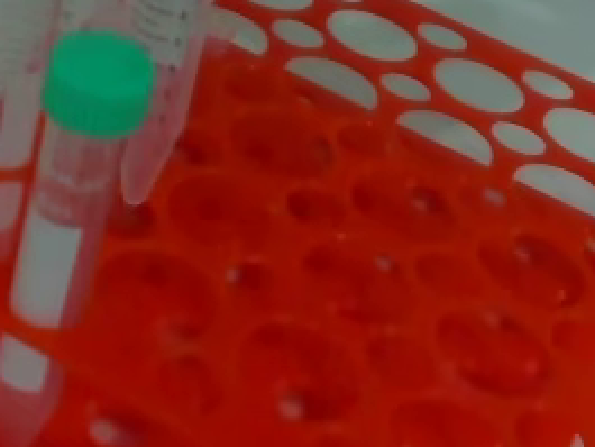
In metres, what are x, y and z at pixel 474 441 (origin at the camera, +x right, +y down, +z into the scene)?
(0.039, 0.048, 0.311)

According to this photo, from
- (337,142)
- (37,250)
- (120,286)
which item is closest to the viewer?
(37,250)

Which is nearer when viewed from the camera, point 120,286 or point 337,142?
point 120,286

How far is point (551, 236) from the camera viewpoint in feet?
1.21

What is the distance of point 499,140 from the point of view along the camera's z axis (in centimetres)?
38.7

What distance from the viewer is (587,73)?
541mm

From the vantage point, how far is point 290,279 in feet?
1.04

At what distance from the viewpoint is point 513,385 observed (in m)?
0.33

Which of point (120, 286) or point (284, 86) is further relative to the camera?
point (284, 86)

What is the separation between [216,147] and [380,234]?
4.8 cm

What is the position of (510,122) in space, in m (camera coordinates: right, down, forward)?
(0.062, -0.029, 0.400)

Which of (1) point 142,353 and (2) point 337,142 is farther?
(2) point 337,142

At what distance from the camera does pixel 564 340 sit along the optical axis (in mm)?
348

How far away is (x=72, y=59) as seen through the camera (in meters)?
0.25

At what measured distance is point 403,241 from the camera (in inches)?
13.55

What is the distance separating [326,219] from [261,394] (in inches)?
2.71

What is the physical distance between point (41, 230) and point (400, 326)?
0.09 metres

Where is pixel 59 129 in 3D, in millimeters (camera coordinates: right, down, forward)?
(-45, -18, 255)

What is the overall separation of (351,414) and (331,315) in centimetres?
2.7

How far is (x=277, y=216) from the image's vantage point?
334 millimetres

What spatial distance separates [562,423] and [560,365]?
1.9 centimetres

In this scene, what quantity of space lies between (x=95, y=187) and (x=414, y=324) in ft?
0.30

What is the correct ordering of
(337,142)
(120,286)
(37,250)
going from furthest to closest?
(337,142) > (120,286) > (37,250)
